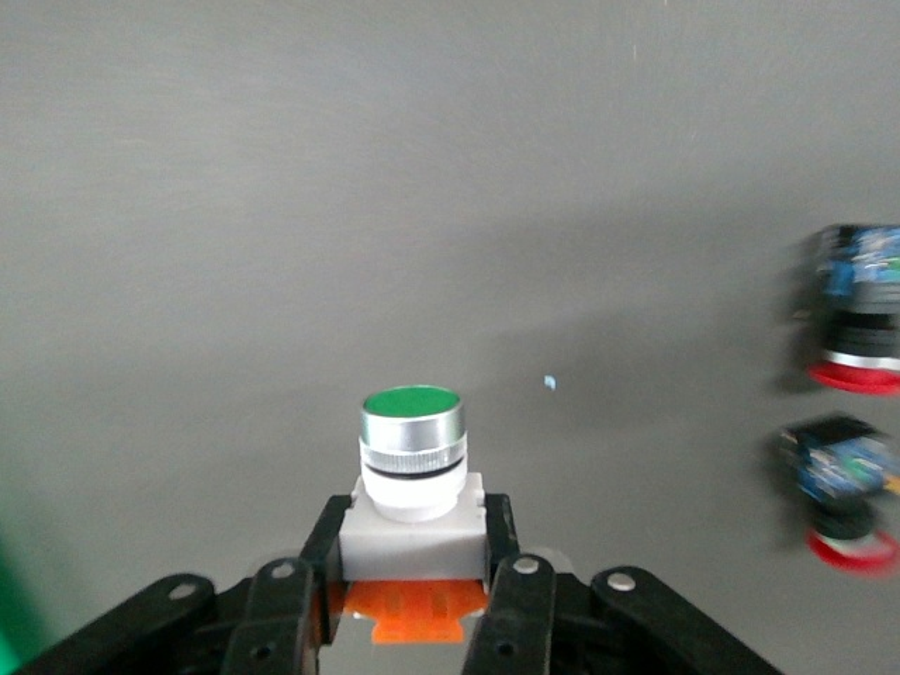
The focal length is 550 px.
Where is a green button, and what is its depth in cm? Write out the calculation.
Pixel: (404, 401)
Opposite edges: (364, 401), (459, 401)
Apparent size = 459 − 364 = 95 px
True size ≈ 2.6 cm
Depth = focal length × true size ÷ apparent size = 550 × 2.6 ÷ 95 = 15.1 cm
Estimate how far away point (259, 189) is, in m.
0.252
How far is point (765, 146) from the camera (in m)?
0.247
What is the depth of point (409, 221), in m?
0.257
